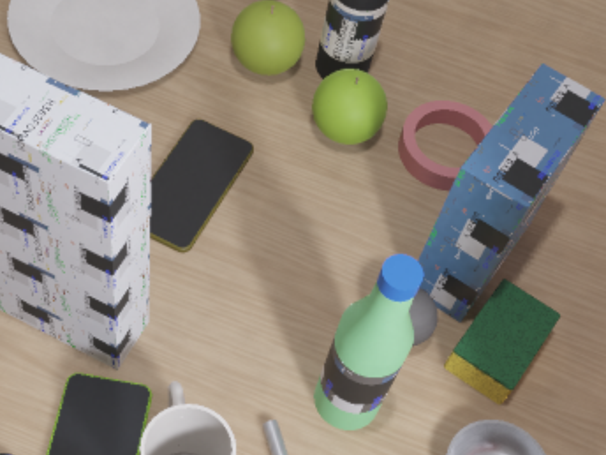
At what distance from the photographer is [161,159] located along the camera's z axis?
40.75 inches

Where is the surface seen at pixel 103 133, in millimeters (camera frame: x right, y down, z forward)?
(-134, -63, 678)

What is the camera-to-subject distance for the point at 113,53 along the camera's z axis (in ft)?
3.598

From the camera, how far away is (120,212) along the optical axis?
0.710m

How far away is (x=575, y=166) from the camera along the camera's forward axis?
1103 mm

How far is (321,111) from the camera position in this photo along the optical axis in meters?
1.035

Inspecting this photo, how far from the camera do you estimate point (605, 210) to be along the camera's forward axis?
42.37 inches

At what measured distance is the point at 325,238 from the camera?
3.314 ft

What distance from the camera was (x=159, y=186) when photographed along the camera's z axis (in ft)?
3.305

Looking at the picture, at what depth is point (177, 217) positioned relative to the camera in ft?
3.248
